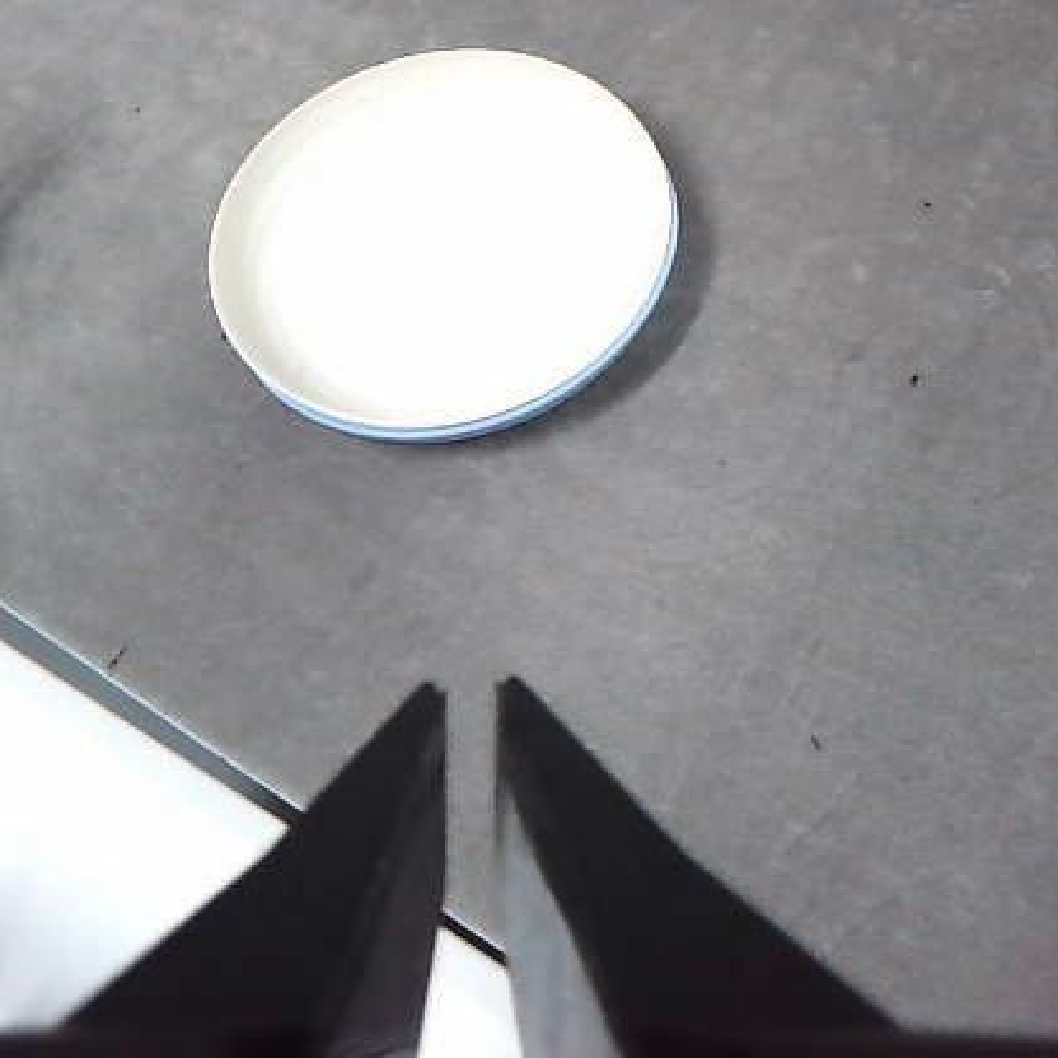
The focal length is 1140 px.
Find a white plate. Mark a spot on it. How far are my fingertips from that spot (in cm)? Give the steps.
Where the fingertips would meet: pixel (474, 719), depth ≈ 12.3 cm
White plate: pixel (441, 245), depth ≈ 51.7 cm
Forward = object depth - fingertip depth = 51.7 - 12.3 = 39.4 cm
Right of the fingertips ≈ -1.2 cm
Down from the fingertips ≈ -11.9 cm
Distance = √(forward² + right² + down²) = √(39.4² + (-1.2)² + (-11.9)²) = 41.2 cm
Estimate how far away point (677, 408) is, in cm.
45.7
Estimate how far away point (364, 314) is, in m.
0.505
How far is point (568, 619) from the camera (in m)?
0.423
